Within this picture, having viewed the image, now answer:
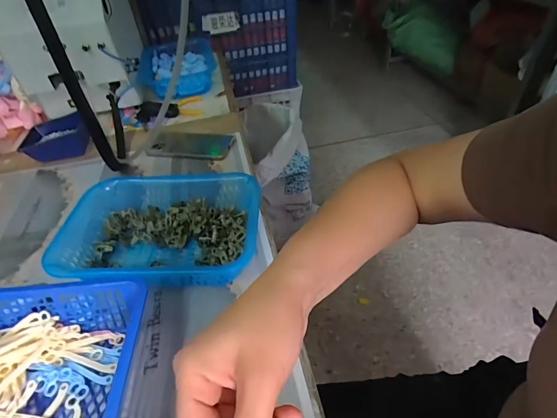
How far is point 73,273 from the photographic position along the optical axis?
40.2cm

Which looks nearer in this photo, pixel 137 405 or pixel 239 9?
pixel 137 405

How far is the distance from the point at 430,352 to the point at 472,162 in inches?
37.46

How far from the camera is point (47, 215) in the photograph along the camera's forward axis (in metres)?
0.56

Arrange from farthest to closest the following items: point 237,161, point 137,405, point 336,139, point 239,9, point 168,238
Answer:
point 336,139, point 239,9, point 237,161, point 168,238, point 137,405

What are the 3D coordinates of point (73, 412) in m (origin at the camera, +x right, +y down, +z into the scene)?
(-0.202, 0.200, 0.344)

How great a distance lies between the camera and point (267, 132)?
121.0 centimetres

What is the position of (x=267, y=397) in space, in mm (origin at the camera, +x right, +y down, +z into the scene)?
(-6, 103, 192)

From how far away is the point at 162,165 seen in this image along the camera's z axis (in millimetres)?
668

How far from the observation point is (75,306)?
0.40 meters

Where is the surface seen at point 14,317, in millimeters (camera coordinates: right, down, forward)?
(-302, 124, 400)

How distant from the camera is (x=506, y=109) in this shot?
143.7cm

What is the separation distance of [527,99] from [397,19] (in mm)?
915

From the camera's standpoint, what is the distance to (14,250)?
516mm

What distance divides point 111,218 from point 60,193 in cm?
17.1

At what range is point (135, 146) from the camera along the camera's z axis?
0.72 metres

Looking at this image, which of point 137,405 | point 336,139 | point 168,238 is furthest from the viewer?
point 336,139

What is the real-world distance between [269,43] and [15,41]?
0.86 m

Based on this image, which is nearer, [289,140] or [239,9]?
[289,140]

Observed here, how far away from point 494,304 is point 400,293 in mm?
302

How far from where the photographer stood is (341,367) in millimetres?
1043

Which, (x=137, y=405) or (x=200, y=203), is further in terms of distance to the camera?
(x=200, y=203)

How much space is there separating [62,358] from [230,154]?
419mm
